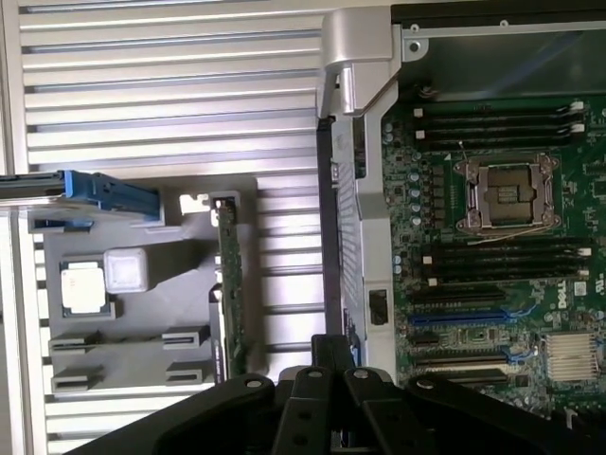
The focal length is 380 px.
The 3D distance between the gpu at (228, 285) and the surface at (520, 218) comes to 279 mm.
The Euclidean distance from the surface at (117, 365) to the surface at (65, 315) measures 71 mm.
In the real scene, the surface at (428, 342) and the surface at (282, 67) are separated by 306 mm, point to point.
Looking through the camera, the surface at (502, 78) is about 301 mm away.
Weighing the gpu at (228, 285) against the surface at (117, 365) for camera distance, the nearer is the gpu at (228, 285).
